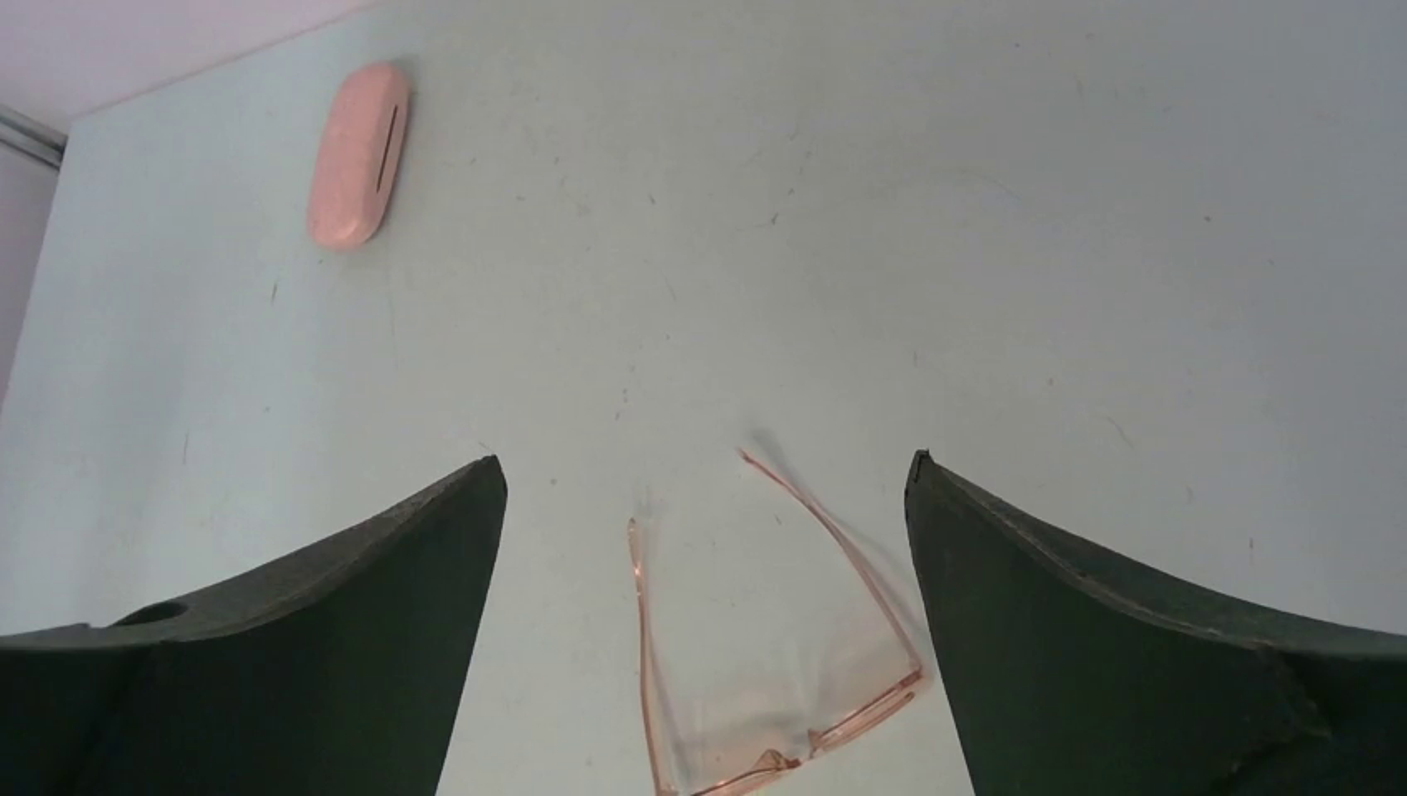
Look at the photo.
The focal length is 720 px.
What gripper opening do I need for the pink case at column 364, row 133? I need it in m.
0.059 m
